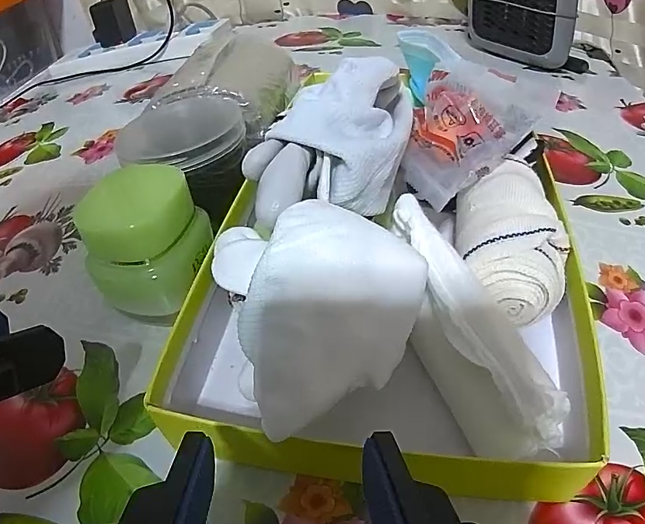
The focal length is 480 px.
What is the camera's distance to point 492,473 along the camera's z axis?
0.365 ft

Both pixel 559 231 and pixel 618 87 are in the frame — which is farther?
pixel 618 87

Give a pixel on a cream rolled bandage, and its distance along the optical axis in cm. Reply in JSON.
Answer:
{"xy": [517, 240], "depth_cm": 14.7}

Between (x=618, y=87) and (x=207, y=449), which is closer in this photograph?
(x=207, y=449)

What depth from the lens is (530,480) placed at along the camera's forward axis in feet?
0.364

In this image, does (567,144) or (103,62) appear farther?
(103,62)

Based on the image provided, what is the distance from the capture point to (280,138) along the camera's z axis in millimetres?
153

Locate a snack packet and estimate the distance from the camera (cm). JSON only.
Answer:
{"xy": [466, 124], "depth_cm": 18.5}

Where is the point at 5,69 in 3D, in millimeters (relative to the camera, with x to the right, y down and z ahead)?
(-423, -284, 516)

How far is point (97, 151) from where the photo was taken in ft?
1.038

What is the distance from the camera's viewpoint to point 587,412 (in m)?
0.122

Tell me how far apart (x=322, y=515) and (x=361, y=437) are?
0.092 feet

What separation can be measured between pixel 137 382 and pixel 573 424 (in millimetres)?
154

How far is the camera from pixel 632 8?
0.411 metres

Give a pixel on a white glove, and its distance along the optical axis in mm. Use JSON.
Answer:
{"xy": [350, 131], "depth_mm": 150}

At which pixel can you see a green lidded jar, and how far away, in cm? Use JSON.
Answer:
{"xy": [144, 240], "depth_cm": 15.8}

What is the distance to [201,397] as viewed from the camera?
6.17 inches

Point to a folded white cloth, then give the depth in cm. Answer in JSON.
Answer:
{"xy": [334, 302], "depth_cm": 11.9}

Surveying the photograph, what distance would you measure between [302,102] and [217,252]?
5.9cm

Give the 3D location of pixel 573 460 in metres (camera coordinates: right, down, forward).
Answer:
(0.078, 0.057, 0.122)

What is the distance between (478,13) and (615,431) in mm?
385

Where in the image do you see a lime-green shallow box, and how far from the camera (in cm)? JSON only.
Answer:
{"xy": [479, 476], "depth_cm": 11.4}

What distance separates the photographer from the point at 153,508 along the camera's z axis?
0.079 meters
